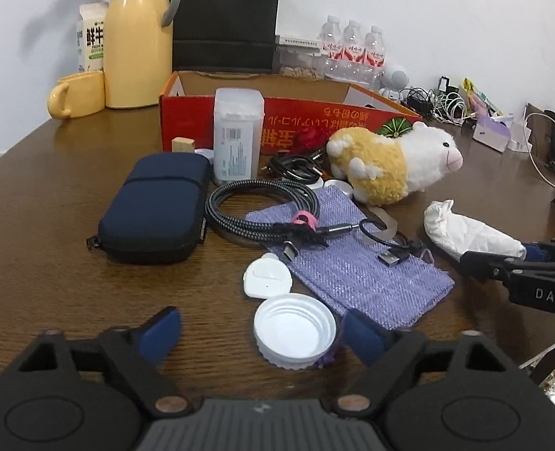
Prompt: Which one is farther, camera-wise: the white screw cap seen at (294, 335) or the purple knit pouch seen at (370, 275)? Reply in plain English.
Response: The more distant is the purple knit pouch.

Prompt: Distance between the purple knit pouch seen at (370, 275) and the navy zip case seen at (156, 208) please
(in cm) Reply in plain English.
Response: Close to 15.2 centimeters.

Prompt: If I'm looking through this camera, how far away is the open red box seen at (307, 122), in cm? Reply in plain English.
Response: Somewhere near 34.2 centimeters.

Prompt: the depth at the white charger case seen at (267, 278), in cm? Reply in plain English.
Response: About 18.2 centimeters from the camera.

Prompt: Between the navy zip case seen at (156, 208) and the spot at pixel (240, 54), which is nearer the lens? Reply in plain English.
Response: The navy zip case seen at (156, 208), it seems.

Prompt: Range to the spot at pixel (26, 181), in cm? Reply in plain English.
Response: Depth: 27.1 centimeters.

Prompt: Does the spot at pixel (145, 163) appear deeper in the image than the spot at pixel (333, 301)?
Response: yes

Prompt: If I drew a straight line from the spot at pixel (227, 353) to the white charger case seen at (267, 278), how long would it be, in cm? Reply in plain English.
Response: Straight line: 5.1 centimeters.

